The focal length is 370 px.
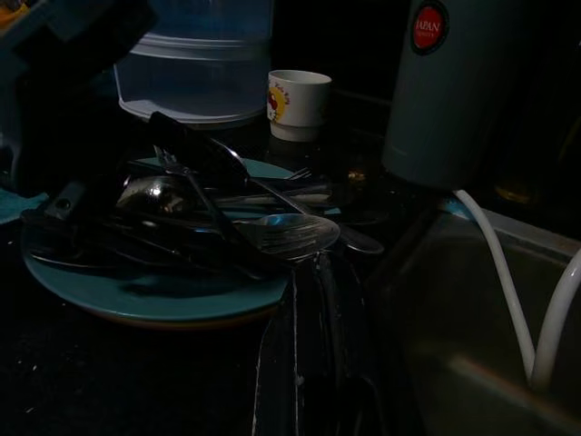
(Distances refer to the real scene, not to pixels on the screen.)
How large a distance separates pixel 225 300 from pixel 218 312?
1.2cm

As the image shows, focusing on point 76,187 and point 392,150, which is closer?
point 76,187

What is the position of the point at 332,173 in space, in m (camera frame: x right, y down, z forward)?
(0.051, -0.044, 0.433)

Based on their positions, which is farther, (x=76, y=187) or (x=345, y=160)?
(x=345, y=160)

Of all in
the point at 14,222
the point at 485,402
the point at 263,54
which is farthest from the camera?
the point at 263,54

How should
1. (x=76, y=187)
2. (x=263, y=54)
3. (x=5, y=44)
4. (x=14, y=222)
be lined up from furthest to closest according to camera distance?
(x=263, y=54), (x=14, y=222), (x=76, y=187), (x=5, y=44)

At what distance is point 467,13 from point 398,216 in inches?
7.68

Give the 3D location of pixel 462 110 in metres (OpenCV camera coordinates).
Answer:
(0.176, -0.103, 0.371)

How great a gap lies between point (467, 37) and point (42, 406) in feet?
1.355

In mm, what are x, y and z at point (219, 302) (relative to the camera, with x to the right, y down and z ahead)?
(-39, 51, 201)

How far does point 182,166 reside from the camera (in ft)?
0.834

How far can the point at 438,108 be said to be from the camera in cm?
37.8

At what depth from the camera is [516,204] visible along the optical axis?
415 millimetres

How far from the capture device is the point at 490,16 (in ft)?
1.066

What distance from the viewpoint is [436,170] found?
0.408 meters

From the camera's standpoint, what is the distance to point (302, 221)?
0.250 meters

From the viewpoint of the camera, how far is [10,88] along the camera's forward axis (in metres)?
0.140

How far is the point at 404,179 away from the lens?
16.96 inches

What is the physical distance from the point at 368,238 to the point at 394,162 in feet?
0.666

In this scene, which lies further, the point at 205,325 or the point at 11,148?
the point at 205,325

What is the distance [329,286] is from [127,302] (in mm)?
148

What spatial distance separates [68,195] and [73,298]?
54 mm

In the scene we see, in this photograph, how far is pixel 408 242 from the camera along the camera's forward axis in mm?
358
